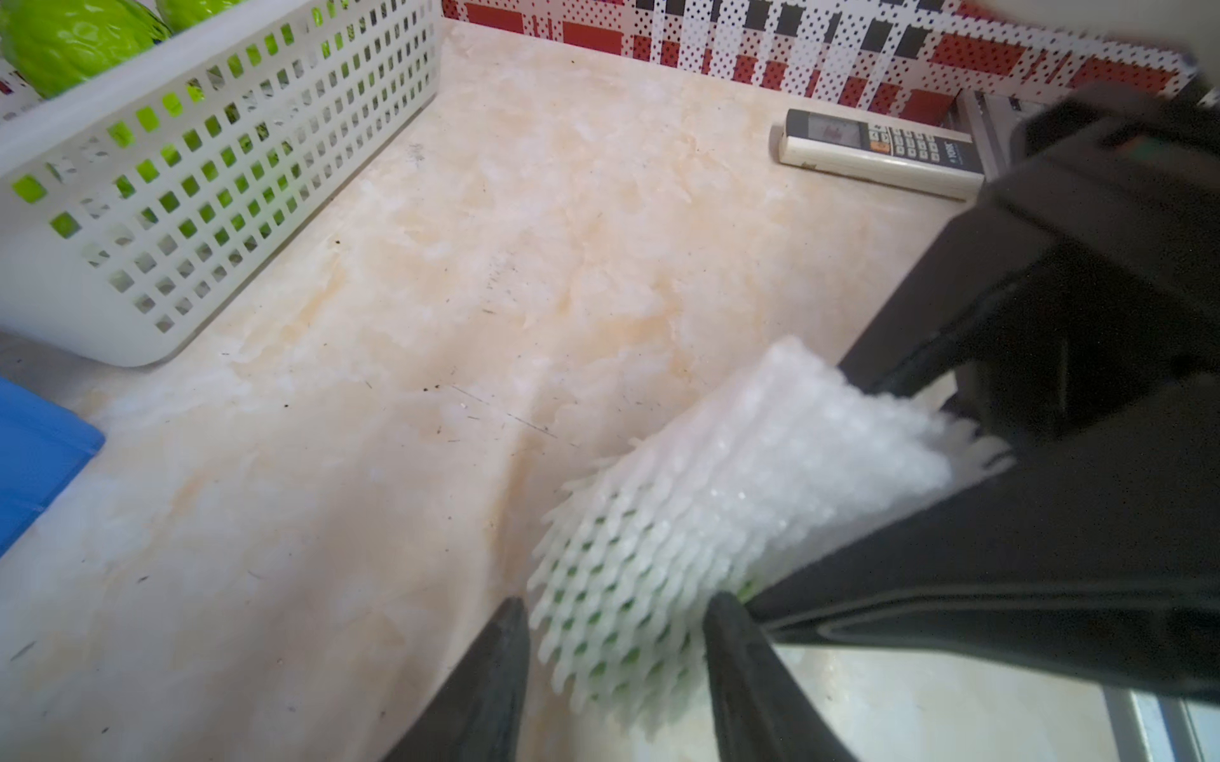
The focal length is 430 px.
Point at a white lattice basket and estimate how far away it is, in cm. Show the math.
Position in the image: (162, 173)
Edges: (159, 45), (266, 259)
Span in the image = sqrt((266 - 159)^2 + (259 - 45)^2) = 239 px
Physical span ≈ 10.0 cm
Distance from the camera = focal length * physical span / span in the image = 430 * 10.0 / 239 = 18.0 cm
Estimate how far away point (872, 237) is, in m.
0.28
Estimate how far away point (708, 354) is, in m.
0.23
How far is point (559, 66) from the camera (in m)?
0.38
